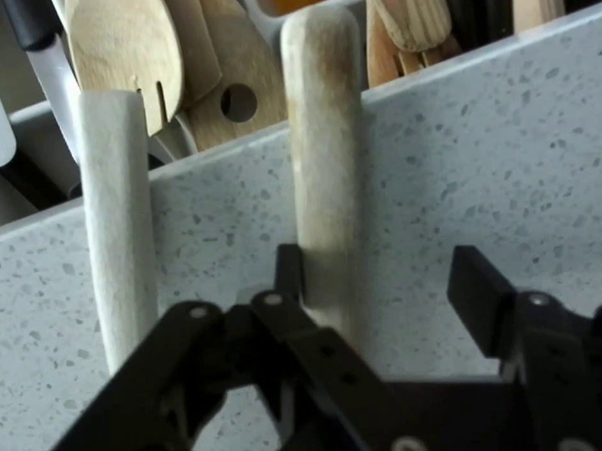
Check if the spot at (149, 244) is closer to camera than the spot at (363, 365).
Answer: Nope.
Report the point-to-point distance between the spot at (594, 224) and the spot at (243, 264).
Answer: 13.1 centimetres.
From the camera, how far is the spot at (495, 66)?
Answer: 15.7 centimetres.
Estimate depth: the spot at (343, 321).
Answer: 16.6 centimetres.
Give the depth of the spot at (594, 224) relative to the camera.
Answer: 17.7 centimetres.
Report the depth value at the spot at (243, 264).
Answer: 16.5 centimetres.
